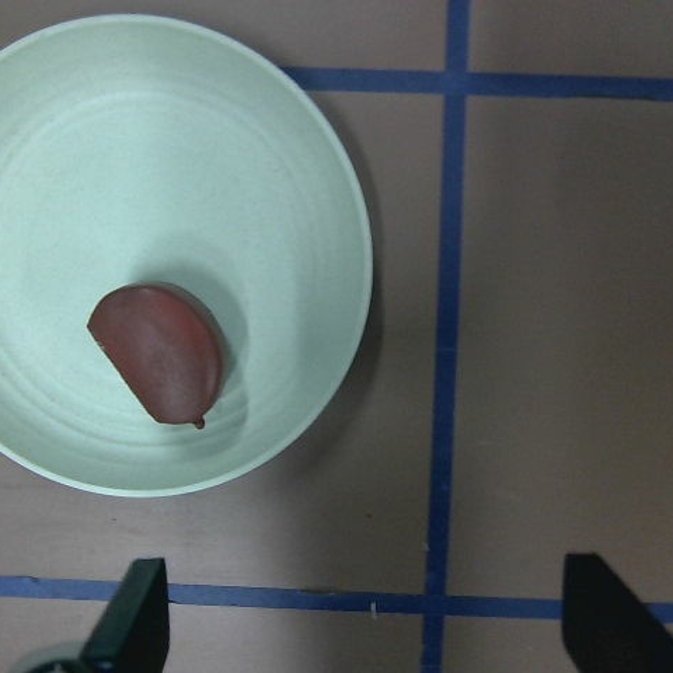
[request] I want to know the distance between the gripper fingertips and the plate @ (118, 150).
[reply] Something like 211 mm.
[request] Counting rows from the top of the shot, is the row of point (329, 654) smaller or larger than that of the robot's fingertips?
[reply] The row number is larger for point (329, 654).
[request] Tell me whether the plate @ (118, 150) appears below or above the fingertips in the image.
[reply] In the image, the plate @ (118, 150) is above the fingertips.
